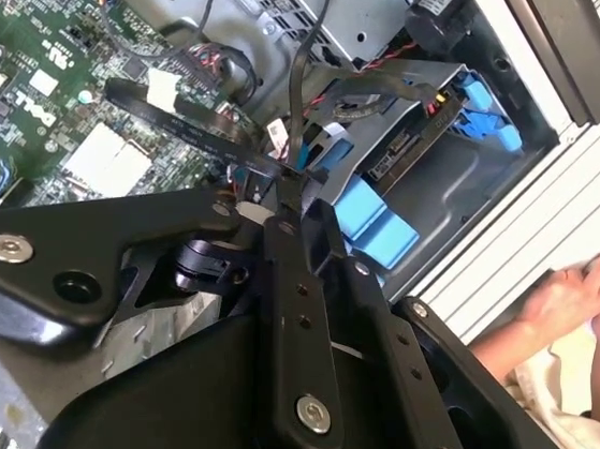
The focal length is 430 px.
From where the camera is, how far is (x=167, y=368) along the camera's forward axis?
0.222ft

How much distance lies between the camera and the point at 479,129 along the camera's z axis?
248 millimetres

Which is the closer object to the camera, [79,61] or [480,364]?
[480,364]

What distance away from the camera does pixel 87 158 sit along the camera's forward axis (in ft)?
0.935

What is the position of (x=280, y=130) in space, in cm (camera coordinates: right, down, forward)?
(-1.3, -6.2, 27.9)

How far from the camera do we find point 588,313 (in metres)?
0.524

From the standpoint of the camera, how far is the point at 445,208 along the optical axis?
25.9 centimetres

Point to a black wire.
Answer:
(294, 92)

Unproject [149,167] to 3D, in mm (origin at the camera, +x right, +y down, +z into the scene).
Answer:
(-111, -42, 309)

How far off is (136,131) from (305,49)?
13.8 cm

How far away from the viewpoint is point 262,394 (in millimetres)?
67

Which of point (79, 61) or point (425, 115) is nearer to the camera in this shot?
point (425, 115)

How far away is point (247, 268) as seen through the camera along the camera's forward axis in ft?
0.360

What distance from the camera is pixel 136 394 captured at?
2.39 inches

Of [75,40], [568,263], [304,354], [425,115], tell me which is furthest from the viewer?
[568,263]

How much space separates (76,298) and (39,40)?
263 millimetres

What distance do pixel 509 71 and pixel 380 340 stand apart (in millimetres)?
176

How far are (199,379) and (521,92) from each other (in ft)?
0.687
